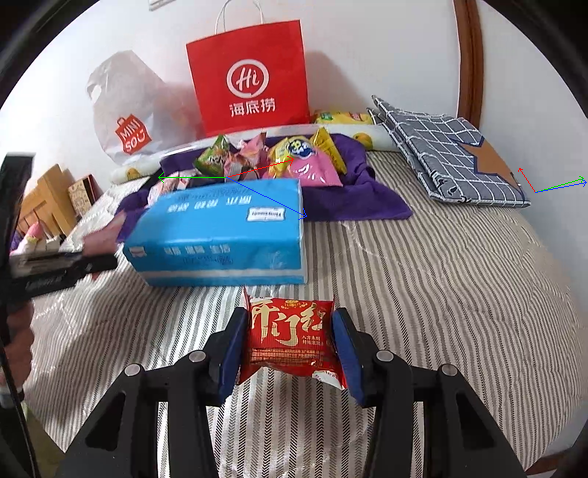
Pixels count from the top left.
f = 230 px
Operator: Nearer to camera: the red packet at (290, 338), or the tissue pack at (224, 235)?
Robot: red packet
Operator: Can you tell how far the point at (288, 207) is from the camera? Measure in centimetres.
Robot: 16.3
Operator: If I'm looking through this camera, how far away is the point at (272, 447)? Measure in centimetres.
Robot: 9.9
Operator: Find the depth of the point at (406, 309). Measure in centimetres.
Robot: 15.6
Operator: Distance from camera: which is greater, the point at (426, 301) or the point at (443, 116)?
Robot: point at (443, 116)
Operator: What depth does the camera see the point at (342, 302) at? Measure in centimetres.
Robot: 16.8
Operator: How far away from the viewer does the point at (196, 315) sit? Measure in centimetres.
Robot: 16.9
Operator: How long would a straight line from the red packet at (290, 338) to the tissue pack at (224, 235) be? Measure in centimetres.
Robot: 8.4
